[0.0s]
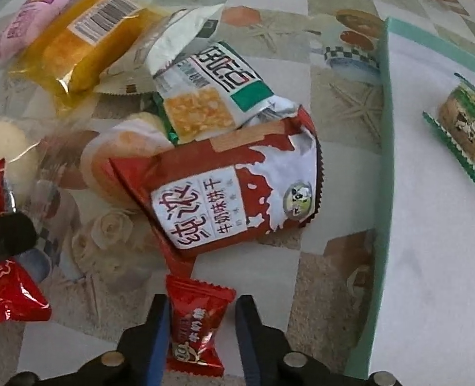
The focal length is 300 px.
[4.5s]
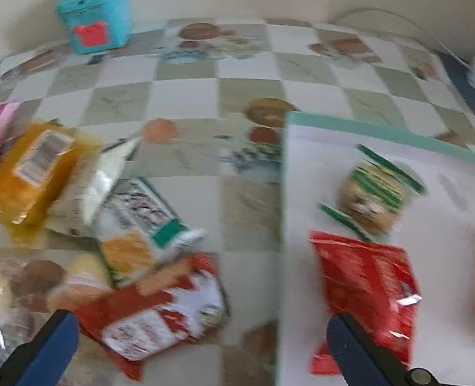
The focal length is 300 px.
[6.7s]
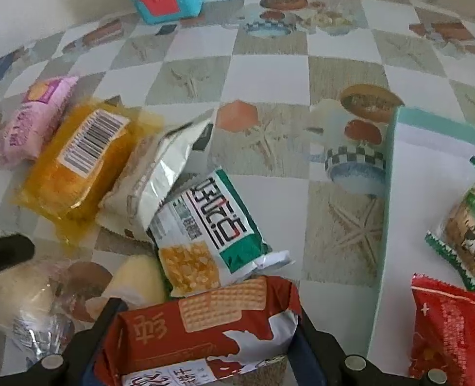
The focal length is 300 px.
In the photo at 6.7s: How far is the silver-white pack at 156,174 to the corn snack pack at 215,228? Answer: It comes to 4.2 cm.
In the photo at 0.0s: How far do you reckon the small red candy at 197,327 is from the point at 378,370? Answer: Approximately 8.9 cm.
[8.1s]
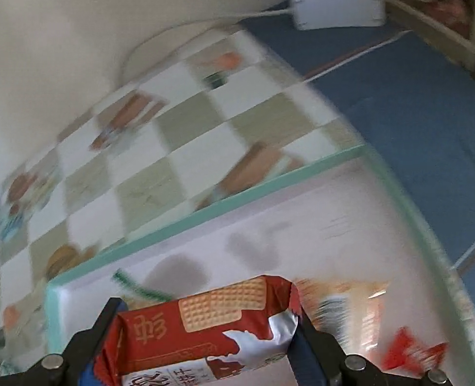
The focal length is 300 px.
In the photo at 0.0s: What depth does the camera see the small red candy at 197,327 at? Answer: It's 10.7 cm away.
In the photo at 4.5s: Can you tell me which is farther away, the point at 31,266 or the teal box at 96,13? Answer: The teal box at 96,13 is farther.
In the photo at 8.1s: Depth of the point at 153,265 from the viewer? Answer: About 23.2 cm.
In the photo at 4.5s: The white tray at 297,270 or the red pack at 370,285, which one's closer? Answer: The red pack sits closer.
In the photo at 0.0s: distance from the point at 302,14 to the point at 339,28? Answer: I get 3.1 cm.
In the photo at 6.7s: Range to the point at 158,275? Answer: Roughly 14.4 cm.
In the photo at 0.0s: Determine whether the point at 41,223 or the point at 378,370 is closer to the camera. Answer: It looks like the point at 378,370 is nearer.
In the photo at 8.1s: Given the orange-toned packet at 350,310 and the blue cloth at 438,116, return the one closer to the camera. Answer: The orange-toned packet is closer.
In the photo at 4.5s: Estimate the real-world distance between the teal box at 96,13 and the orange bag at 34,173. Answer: Best guess: 21.8 cm.
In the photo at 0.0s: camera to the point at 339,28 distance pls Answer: I'd say 20.1 cm.
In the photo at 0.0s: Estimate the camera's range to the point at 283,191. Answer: It's 11.4 cm away.
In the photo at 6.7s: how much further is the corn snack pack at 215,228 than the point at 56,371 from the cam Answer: Just about 8.7 cm.
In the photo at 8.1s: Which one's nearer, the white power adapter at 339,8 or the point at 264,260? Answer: Closer: the point at 264,260
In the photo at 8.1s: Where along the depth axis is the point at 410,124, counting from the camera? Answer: 24.1 cm.
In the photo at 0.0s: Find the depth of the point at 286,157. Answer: 10.6 cm, roughly.
